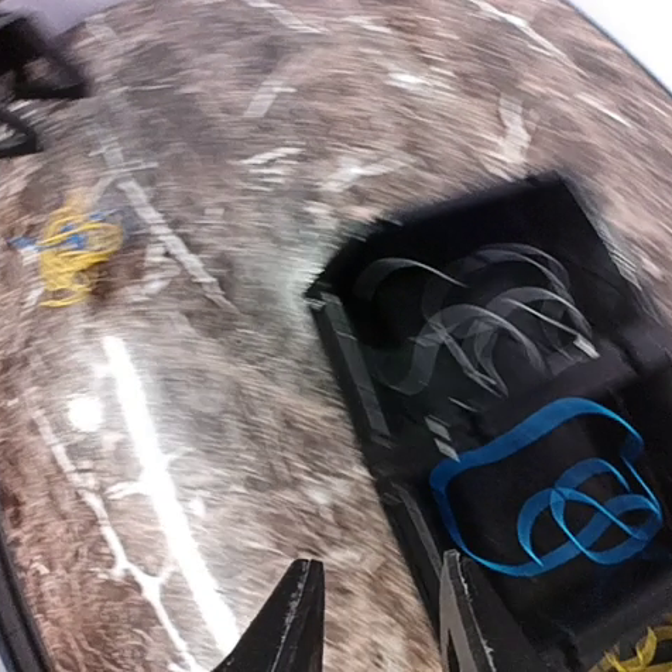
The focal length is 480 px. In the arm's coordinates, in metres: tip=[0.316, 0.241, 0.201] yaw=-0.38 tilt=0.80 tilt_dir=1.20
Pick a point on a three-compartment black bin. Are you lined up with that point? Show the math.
Three-compartment black bin: at (476, 315)
Spot straight below the gripper: (384, 531)
Offset right in the picture ≈ 0.059 m
Offset up in the picture ≈ 0.135 m
Picture right, in the arm's axes = (cos(yaw), sin(yaw)) = (cos(-0.38), sin(-0.38)) = (0.929, -0.371)
Picture up, in the arm's axes = (-sin(yaw), cos(yaw)) = (0.371, 0.929)
Move = offset right × picture right + offset up × picture up = 0.059 × (0.929, -0.371) + 0.135 × (0.371, 0.929) = (0.105, 0.104) m
Target = tip + move = (0.316, 0.241) + (0.105, 0.104) = (0.421, 0.345) m
Distance to move = √(0.105² + 0.104²) = 0.148 m
Lined up (within 0.02 m)? 0.148 ≥ 0.02, so no
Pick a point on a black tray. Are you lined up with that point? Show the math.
Black tray: at (637, 376)
Spot straight below the gripper: (384, 531)
Offset right in the picture ≈ 0.130 m
Offset up in the picture ≈ 0.073 m
Picture right, in the arm's axes = (cos(yaw), sin(yaw)) = (cos(-0.38), sin(-0.38)) = (0.929, -0.371)
Picture up, in the arm's axes = (-sin(yaw), cos(yaw)) = (0.371, 0.929)
Move = offset right × picture right + offset up × picture up = 0.130 × (0.929, -0.371) + 0.073 × (0.371, 0.929) = (0.148, 0.020) m
Target = tip + move = (0.316, 0.241) + (0.148, 0.020) = (0.464, 0.261) m
Distance to move = √(0.148² + 0.020²) = 0.149 m
Lined up (within 0.02 m)? 0.149 ≥ 0.02, so no
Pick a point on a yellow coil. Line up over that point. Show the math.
Yellow coil: at (65, 263)
Spot straight below the gripper: (384, 531)
Offset right in the picture ≈ -0.267 m
Offset up in the picture ≈ 0.191 m
Picture right, in the arm's axes = (cos(yaw), sin(yaw)) = (cos(-0.38), sin(-0.38)) = (0.929, -0.371)
Picture up, in the arm's axes = (-sin(yaw), cos(yaw)) = (0.371, 0.929)
Move = offset right × picture right + offset up × picture up = -0.267 × (0.929, -0.371) + 0.191 × (0.371, 0.929) = (-0.177, 0.276) m
Target = tip + move = (0.316, 0.241) + (-0.177, 0.276) = (0.139, 0.517) m
Distance to move = √((-0.177)² + 0.276²) = 0.328 m
Already lined up (within 0.02 m)? 0.328 ≥ 0.02, so no
